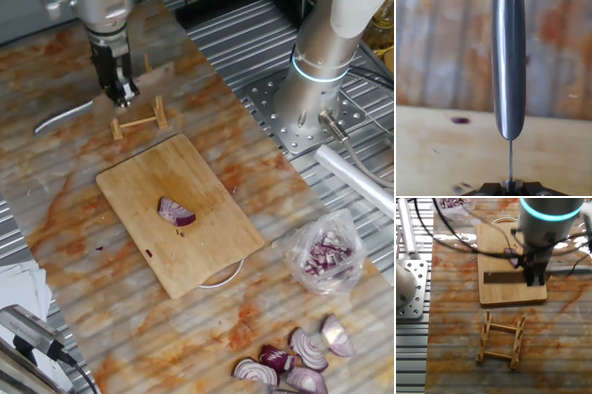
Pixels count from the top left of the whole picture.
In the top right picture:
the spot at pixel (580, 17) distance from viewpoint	40.6 centimetres
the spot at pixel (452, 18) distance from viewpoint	42.2 centimetres
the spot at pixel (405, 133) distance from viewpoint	41.3 centimetres
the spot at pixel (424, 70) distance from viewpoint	42.8 centimetres
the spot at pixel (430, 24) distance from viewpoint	42.5 centimetres
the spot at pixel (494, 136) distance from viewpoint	40.3 centimetres
